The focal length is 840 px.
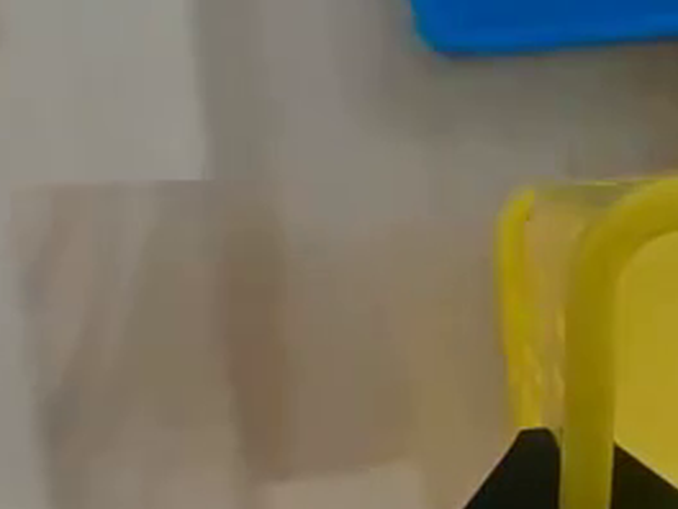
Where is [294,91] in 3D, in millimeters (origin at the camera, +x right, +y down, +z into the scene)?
(-10, -40, 213)

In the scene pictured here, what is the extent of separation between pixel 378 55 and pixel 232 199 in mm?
51

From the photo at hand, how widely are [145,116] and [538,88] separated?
3.86 inches

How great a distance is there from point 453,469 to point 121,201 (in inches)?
4.13

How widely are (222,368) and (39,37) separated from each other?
86mm

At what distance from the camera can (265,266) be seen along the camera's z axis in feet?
0.695

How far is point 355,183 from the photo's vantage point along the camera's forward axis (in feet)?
0.702

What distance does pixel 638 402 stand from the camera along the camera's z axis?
19.1 cm

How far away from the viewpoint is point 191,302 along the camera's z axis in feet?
0.690

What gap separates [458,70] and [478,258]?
0.159 ft

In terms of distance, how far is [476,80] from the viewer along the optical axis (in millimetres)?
217

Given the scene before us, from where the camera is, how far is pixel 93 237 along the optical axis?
0.209 metres

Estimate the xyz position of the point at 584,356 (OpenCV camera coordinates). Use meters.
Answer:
(0.022, 0.009, 0.073)

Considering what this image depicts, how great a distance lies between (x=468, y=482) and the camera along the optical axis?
0.215 metres

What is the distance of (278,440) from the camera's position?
211mm

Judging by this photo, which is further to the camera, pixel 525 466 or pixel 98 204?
pixel 98 204

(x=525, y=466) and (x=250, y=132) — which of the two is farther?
(x=250, y=132)

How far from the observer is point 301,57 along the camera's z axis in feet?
0.701

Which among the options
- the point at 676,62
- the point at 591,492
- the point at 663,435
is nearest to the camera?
the point at 591,492

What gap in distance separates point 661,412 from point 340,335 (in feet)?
0.269

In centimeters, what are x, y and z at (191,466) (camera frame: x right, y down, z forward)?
(-3.5, 5.2, 20.9)

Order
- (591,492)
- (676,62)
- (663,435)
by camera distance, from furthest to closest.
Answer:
(676,62) > (663,435) > (591,492)

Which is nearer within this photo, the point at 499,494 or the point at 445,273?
the point at 499,494
